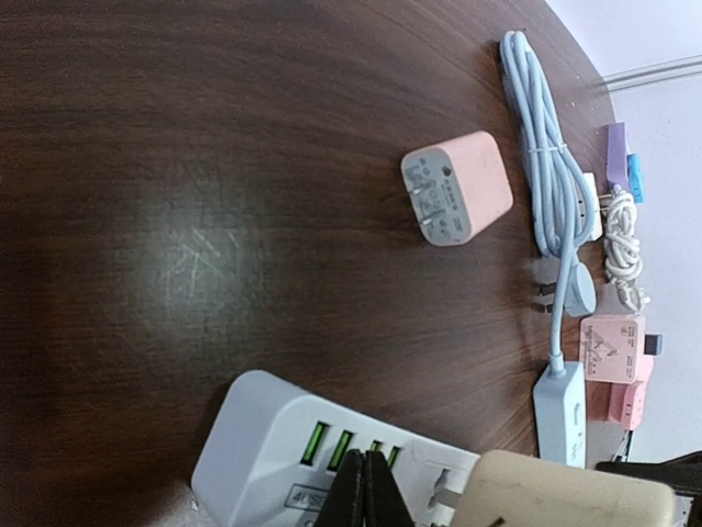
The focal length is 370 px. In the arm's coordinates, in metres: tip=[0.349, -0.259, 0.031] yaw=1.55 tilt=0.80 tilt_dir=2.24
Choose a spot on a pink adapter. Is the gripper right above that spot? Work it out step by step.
Pink adapter: at (456, 183)
Where the gripper would land: (301, 429)
Gap right in the image ~ 0.053 m
Gap up in the image ~ 0.091 m
Image right, in the arm's axes = (cos(yaw), sin(yaw)) = (cos(1.55), sin(1.55)) = (0.021, 1.000)
Image up, in the arm's axes = (-sin(yaw), cos(yaw)) = (-1.000, 0.021)
Move = gap right * image right + gap up * image up = 0.053 * (0.021, 1.000) + 0.091 * (-1.000, 0.021) = (-0.090, 0.055) m
Goal = tip + move = (0.349, -0.259) + (-0.090, 0.055) = (0.259, -0.204) m
Distance to move = sqrt((-0.090)**2 + 0.055**2) = 0.105 m
Lined up (within 0.02 m)? 0.105 >= 0.02, so no
